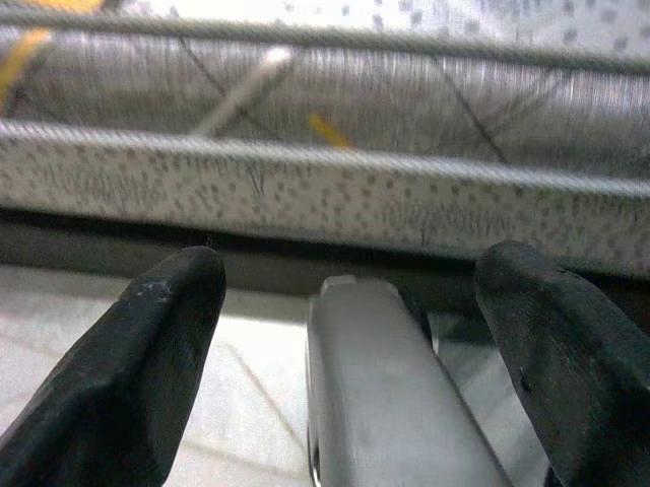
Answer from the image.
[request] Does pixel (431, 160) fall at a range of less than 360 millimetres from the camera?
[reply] yes
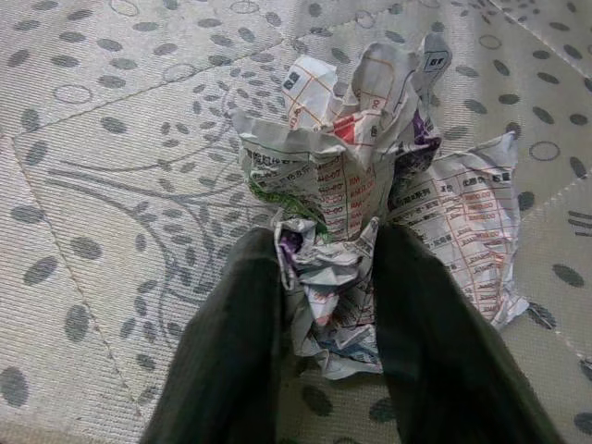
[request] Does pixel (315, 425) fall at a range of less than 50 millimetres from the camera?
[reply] no
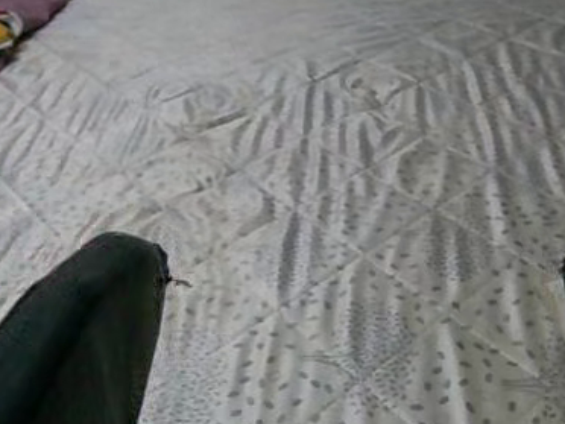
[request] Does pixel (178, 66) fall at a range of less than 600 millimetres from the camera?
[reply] no
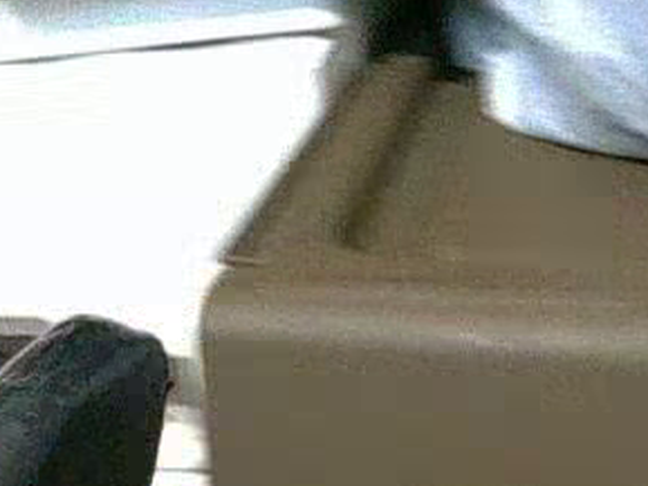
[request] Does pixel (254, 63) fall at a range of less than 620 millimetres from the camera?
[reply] yes
